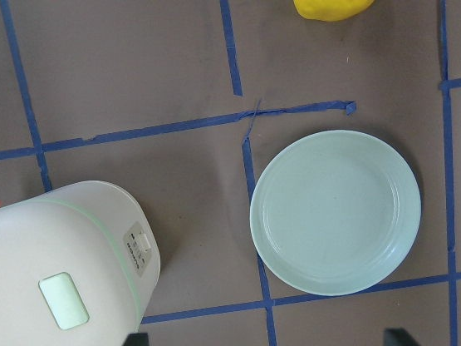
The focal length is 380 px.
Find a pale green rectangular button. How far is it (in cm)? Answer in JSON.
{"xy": [61, 293], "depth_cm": 29.7}
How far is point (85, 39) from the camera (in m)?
0.430
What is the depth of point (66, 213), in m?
0.305
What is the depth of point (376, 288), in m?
0.493
